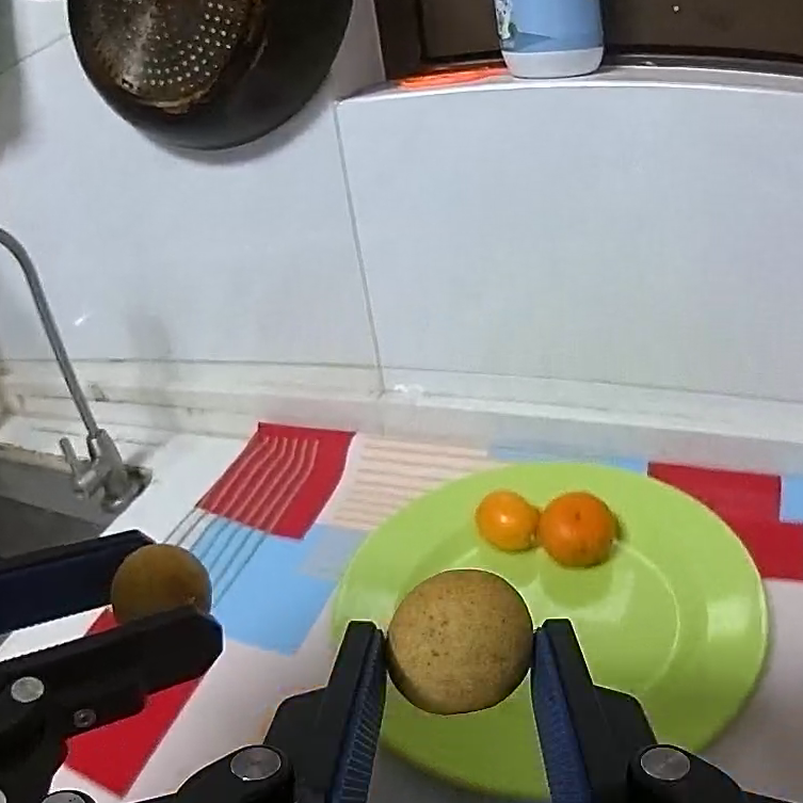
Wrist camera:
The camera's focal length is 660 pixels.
Judging by the photo, is the plate at (705, 615) more to the left or more to the right than the yellow-brown round fruit at (460, 639)?
Answer:
Right.
right or left: where does the hanging pan at (214, 7) have to go to get to the plate at (705, 615)?
Answer:
Right.
Fingers open to 1 centimetre. Is the yellow-brown round fruit at (460, 639) too wide for them? Write 1 for yes and 0 for no.
Answer:
1
Seen from the camera, does the yellow-brown round fruit at (460, 639) have to move closer or farther to get over to the hanging pan at (214, 7)?
Answer:
Farther.
Which way, up or down in the image, would the hanging pan at (214, 7) have to slide to end up at the yellow-brown round fruit at (460, 639)?
Answer:
Down.
The yellow-brown round fruit at (460, 639) stays put; to reach it, must the plate at (705, 615) move farther from the camera or closer to it?
Answer:
Closer.
If the hanging pan at (214, 7) were slid to the plate at (705, 615), which way would it move in the image, down or up?
Answer:
Down.
